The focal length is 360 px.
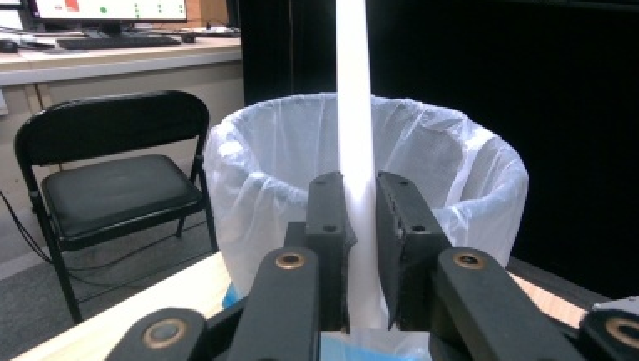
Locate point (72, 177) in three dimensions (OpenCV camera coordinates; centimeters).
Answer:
(-77.3, -0.8, 114.1)

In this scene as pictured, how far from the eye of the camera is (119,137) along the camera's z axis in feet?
3.02

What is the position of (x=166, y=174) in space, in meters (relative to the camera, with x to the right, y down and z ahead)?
(-0.515, -0.020, 1.229)

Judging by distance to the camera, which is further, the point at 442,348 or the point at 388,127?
the point at 388,127

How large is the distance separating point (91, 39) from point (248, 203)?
1.59m

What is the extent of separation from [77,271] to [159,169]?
1.713ft

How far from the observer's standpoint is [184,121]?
100.7 centimetres

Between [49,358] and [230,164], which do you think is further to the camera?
[49,358]

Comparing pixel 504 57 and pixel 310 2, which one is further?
pixel 310 2

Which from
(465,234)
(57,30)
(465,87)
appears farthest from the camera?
(57,30)

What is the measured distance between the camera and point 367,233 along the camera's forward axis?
0.10 meters

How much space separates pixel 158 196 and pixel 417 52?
98.2 centimetres

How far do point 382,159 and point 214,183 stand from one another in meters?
0.22

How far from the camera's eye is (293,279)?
6.6cm

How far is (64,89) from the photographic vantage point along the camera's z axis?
4.160 ft

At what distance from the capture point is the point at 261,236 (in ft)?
0.75

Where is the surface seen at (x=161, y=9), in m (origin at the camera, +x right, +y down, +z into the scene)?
(-0.728, -0.791, 1.675)

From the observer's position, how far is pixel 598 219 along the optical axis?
3.461ft

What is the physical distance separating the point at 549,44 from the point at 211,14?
6.271ft

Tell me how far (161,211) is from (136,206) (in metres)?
0.07

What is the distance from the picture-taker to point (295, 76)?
157.1 centimetres

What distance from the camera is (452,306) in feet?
0.21

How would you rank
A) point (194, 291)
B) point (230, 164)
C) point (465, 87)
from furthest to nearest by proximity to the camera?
point (465, 87) > point (194, 291) > point (230, 164)
